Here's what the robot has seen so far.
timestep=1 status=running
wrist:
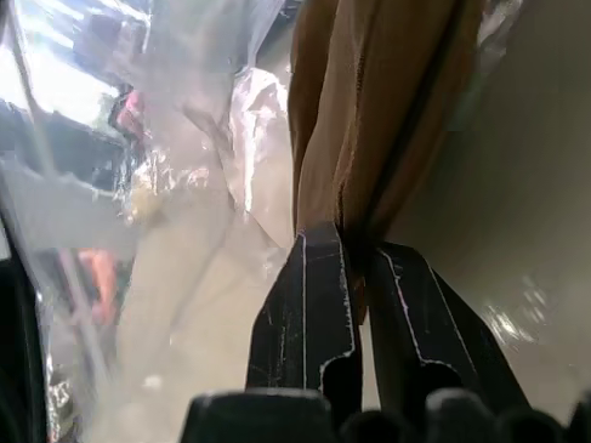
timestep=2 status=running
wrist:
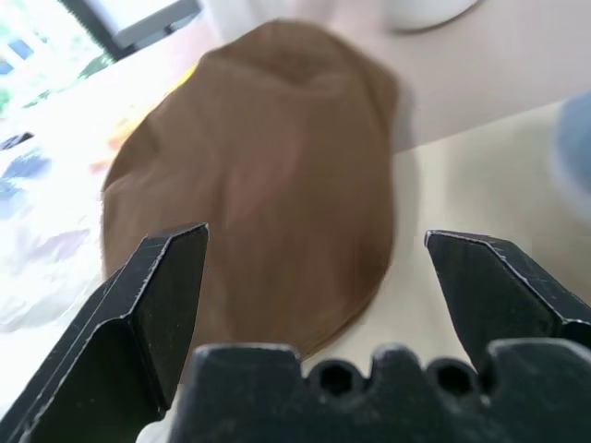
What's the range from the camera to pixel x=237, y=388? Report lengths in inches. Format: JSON {"result_in": 1.9}
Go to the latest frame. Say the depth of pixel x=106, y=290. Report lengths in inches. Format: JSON {"result_in": 2.5}
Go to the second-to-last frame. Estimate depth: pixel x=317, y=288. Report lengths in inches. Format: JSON {"result_in": 2.8}
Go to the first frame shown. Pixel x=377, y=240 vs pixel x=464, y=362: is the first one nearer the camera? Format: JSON {"result": false}
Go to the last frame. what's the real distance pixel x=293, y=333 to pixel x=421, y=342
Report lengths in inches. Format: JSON {"result_in": 2.1}
